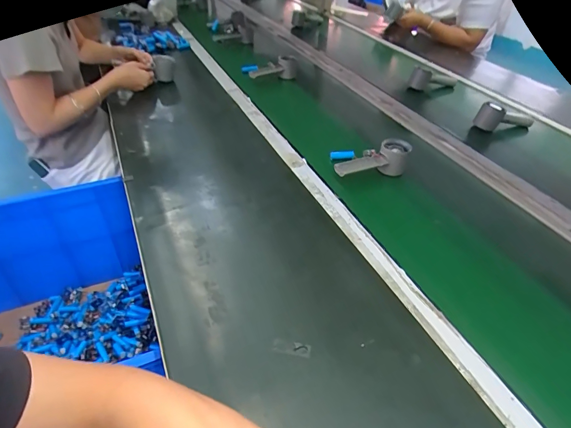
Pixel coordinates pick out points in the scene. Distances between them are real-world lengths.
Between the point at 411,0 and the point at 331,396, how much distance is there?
170.0cm

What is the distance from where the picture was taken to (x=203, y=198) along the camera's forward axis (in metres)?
0.61

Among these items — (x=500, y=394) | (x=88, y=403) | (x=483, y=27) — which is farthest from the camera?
(x=483, y=27)

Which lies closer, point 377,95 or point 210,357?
point 210,357

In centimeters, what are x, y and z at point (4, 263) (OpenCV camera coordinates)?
(-60.2, 10.6, 77.2)

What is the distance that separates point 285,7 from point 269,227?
85.01 inches

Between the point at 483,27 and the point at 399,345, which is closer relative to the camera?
the point at 399,345

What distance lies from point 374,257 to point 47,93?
70.0 centimetres

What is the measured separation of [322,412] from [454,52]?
4.899 feet

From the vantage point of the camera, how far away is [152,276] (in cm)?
49.6

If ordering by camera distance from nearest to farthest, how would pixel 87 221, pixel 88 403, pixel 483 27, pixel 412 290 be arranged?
pixel 88 403 < pixel 412 290 < pixel 87 221 < pixel 483 27

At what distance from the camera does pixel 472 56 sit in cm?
143.3

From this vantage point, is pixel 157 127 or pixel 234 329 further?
pixel 157 127

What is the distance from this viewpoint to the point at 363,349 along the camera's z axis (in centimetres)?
43.0

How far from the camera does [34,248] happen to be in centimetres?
77.8

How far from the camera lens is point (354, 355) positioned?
42.5 centimetres

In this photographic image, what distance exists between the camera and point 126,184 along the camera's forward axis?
639mm

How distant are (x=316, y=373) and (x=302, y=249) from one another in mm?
178

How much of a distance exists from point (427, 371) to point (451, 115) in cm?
98.0

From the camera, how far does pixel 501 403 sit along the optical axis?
391mm

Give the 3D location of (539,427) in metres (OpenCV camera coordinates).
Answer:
(0.265, 0.222, 0.375)

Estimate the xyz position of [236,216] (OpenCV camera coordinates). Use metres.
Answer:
(-0.081, 0.004, 0.597)

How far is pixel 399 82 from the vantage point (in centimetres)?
153.4
